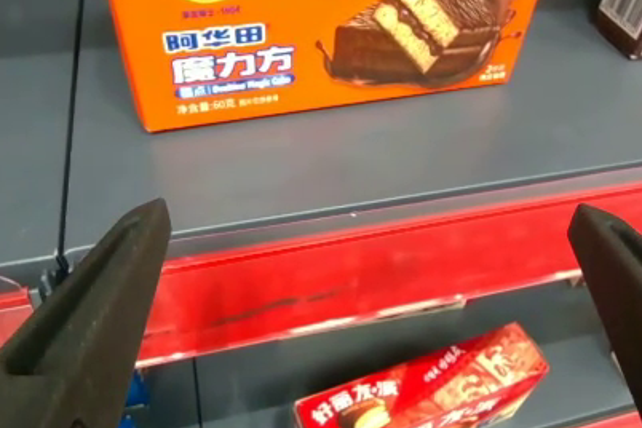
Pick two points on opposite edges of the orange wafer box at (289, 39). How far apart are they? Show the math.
Actual size ≈ 17.7 cm
Opposite edges: (118, 39), (523, 39)
Size in the image = 523 − 118 = 405 px
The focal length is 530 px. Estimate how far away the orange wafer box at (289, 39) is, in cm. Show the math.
Distance = focal length × actual size ÷ size in the image = 530 × 17.7 ÷ 405 = 23.2 cm
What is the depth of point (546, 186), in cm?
22.4
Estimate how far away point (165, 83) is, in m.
0.213
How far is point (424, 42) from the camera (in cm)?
23.5
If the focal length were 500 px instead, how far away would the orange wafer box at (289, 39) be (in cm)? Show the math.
Distance = focal length × actual size ÷ size in the image = 500 × 17.7 ÷ 405 = 21.9 cm
